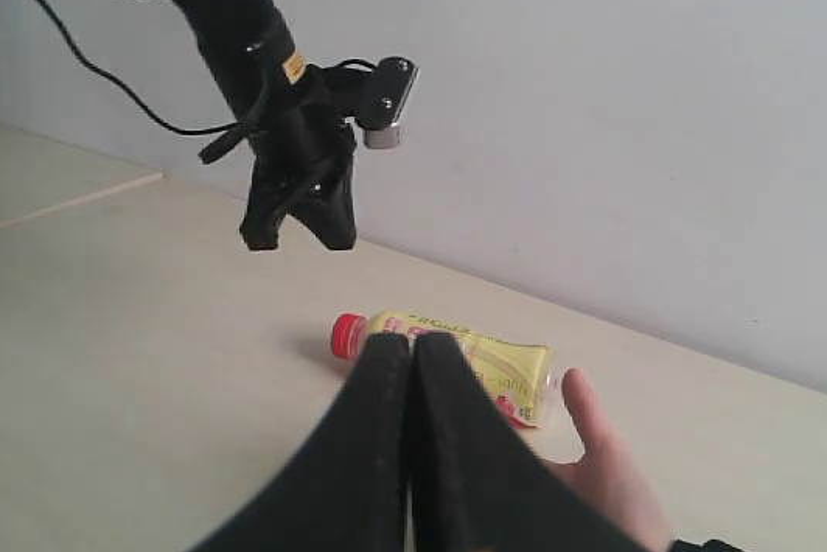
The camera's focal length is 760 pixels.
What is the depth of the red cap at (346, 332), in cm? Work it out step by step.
True span ≈ 3.9 cm
Opposite edges: (339, 356), (352, 314)
Apparent span = √((352 - 339)² + (356 - 314)²) = 44 px
Distance = focal length · true span / apparent span = 760 · 3.9 / 44 = 67.4 cm
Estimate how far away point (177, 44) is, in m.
1.079
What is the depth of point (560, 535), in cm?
6.7
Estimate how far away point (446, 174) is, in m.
0.906
